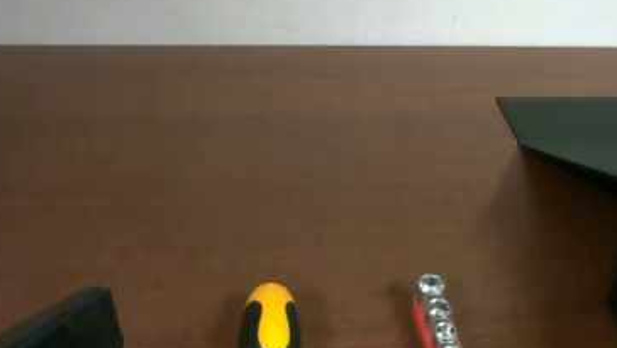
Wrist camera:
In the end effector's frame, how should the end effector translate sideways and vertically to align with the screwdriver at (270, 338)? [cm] Left 5.1 cm, down 12.9 cm
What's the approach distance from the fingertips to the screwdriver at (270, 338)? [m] 0.111 m
